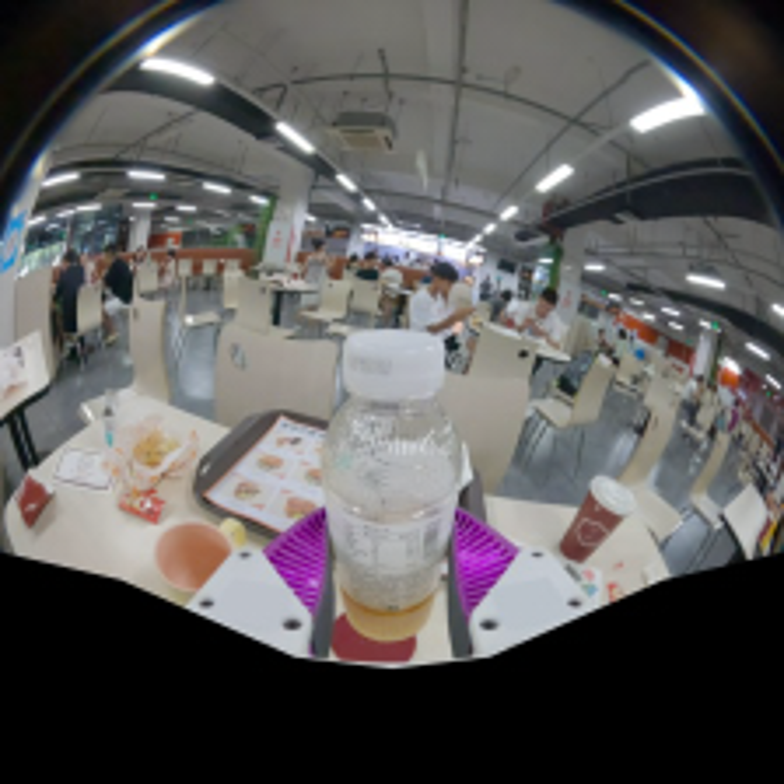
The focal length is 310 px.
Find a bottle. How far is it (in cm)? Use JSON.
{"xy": [393, 460], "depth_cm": 9.3}
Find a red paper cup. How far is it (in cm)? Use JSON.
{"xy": [607, 502], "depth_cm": 32.6}
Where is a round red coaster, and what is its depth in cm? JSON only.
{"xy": [348, 642], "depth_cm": 22.7}
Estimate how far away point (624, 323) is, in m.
5.766
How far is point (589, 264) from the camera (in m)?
6.042
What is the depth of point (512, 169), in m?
4.119
